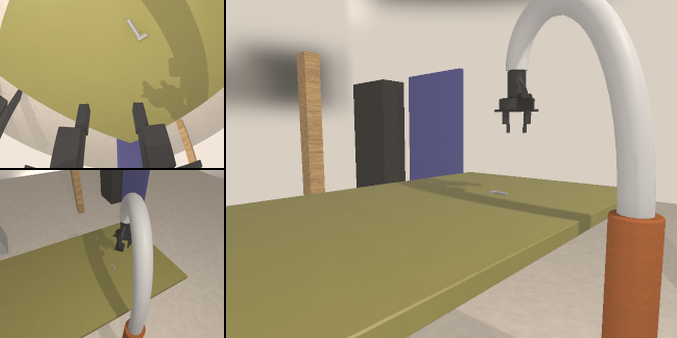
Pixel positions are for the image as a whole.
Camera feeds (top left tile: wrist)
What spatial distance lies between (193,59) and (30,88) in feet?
1.486

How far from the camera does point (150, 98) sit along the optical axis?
333mm

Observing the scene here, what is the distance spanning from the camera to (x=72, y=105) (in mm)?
349

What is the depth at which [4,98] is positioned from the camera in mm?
1487

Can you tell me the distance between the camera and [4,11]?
70.0cm

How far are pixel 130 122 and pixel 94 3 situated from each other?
0.378 metres

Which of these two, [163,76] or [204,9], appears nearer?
[204,9]

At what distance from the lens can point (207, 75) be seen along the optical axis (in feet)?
0.919

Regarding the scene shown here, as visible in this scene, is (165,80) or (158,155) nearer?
(158,155)

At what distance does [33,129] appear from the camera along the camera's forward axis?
2.087m

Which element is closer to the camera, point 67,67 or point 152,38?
point 152,38

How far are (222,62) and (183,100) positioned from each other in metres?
0.176

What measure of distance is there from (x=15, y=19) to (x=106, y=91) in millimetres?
287

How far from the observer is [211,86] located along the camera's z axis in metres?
0.308

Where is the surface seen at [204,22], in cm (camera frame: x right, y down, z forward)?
(20.4, -13.5, 18.8)

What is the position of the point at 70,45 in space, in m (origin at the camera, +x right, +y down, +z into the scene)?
(-0.086, -0.079, 0.230)

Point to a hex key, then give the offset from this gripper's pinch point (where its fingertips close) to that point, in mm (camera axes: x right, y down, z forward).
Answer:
(135, 30), offset (44, -118, 105)

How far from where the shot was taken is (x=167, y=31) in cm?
21.1
